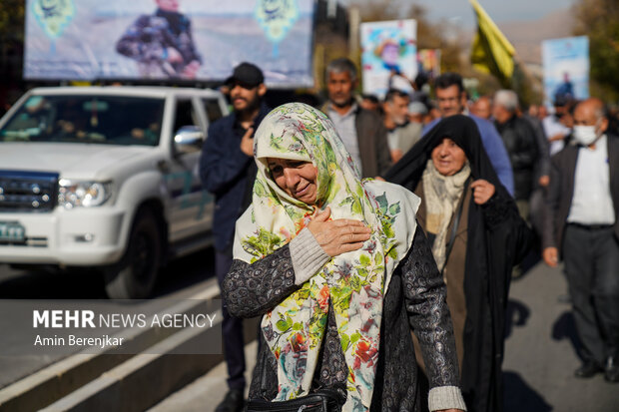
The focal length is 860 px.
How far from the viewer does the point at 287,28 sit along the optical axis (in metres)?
10.3

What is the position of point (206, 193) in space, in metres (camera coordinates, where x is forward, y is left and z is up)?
(9.41, 1.13, 0.14)

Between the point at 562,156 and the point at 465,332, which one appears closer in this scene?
the point at 465,332

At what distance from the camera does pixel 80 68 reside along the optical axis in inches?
443

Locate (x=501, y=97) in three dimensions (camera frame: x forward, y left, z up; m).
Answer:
(10.10, -2.27, 1.28)

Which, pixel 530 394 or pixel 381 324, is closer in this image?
pixel 381 324

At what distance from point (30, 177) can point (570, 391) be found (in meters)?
4.70

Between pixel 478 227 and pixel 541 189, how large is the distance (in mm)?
6734

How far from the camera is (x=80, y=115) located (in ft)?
29.0

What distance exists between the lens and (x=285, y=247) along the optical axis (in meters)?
2.68

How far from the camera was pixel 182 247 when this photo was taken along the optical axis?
29.5ft

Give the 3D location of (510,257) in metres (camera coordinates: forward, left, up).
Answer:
(4.39, -1.03, -0.27)

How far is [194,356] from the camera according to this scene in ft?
20.0

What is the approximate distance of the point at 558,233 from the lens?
22.1 ft

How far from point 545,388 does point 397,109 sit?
468 centimetres

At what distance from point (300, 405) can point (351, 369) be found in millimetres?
196

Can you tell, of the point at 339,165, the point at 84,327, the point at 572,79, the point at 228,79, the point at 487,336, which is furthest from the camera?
the point at 572,79

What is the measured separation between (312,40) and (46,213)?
4294 millimetres

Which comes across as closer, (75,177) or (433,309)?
(433,309)

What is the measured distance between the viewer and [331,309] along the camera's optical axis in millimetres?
2701

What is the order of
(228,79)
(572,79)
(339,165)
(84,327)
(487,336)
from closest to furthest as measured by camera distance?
(339,165)
(487,336)
(228,79)
(84,327)
(572,79)

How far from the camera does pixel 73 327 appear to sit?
21.2 ft

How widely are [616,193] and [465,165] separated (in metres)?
2.58
